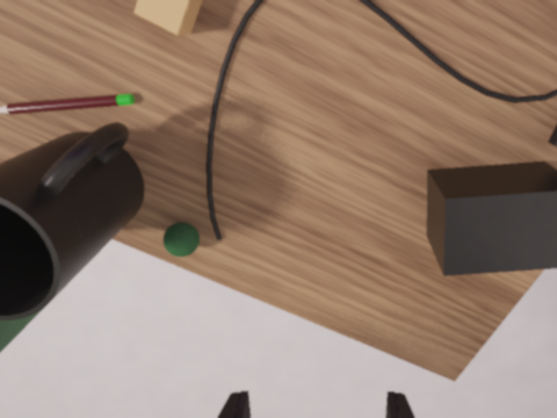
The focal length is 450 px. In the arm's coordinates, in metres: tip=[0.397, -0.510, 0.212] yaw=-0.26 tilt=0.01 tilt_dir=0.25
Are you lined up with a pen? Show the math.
Pen: pixel (66, 105)
Spot straight below the gripper: (326, 162)
Error right in the picture ≈ -0.168 m
Error up in the picture ≈ 0.040 m
Picture right, in the arm's axes = (cos(yaw), sin(yaw)) = (cos(-0.26), sin(-0.26)) = (0.966, -0.257)
Picture up, in the arm's axes = (-sin(yaw), cos(yaw)) = (0.257, 0.966)
Move = error right · picture right + error up · picture up = -0.168 · (0.966, -0.257) + 0.040 · (0.257, 0.966) = (-0.152, 0.082) m
Goal = tip + move = (0.397, -0.510) + (-0.152, 0.082) = (0.245, -0.428) m
Distance to move = √((-0.152)² + 0.082²) = 0.173 m
Lined up (within 0.02 m)? 0.173 ≥ 0.02, so no
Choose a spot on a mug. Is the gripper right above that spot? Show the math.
Mug: pixel (63, 218)
Spot straight below the gripper: (326, 162)
Error right in the picture ≈ -0.132 m
Error up in the picture ≈ -0.001 m
Picture right, in the arm's axes = (cos(yaw), sin(yaw)) = (cos(-0.26), sin(-0.26)) = (0.966, -0.257)
Picture up, in the arm's axes = (-sin(yaw), cos(yaw)) = (0.257, 0.966)
Move = error right · picture right + error up · picture up = -0.132 · (0.966, -0.257) + (-0.001) · (0.257, 0.966) = (-0.128, 0.033) m
Goal = tip + move = (0.397, -0.510) + (-0.128, 0.033) = (0.269, -0.477) m
Distance to move = √((-0.128)² + 0.033²) = 0.132 m
Lined up (within 0.02 m)? 0.132 ≥ 0.02, so no
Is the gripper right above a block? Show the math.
Block: pixel (503, 217)
Spot straight below the gripper: (326, 162)
Error right in the picture ≈ 0.106 m
Error up in the picture ≈ -0.017 m
Picture right, in the arm's axes = (cos(yaw), sin(yaw)) = (cos(-0.26), sin(-0.26)) = (0.966, -0.257)
Picture up, in the arm's axes = (-sin(yaw), cos(yaw)) = (0.257, 0.966)
Move = error right · picture right + error up · picture up = 0.106 · (0.966, -0.257) + (-0.017) · (0.257, 0.966) = (0.098, -0.044) m
Goal = tip + move = (0.397, -0.510) + (0.098, -0.044) = (0.495, -0.554) m
Distance to move = √(0.098² + (-0.044)²) = 0.107 m
Lined up (within 0.02 m)? 0.107 ≥ 0.02, so no
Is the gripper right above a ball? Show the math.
Ball: pixel (181, 239)
Spot straight below the gripper: (326, 162)
Error right in the picture ≈ -0.100 m
Error up in the picture ≈ -0.048 m
Picture right, in the arm's axes = (cos(yaw), sin(yaw)) = (cos(-0.26), sin(-0.26)) = (0.966, -0.257)
Picture up, in the arm's axes = (-sin(yaw), cos(yaw)) = (0.257, 0.966)
Move = error right · picture right + error up · picture up = -0.100 · (0.966, -0.257) + (-0.048) · (0.257, 0.966) = (-0.109, -0.021) m
Goal = tip + move = (0.397, -0.510) + (-0.109, -0.021) = (0.288, -0.531) m
Distance to move = √((-0.109)² + (-0.021)²) = 0.111 m
Lined up (within 0.02 m)? 0.111 ≥ 0.02, so no
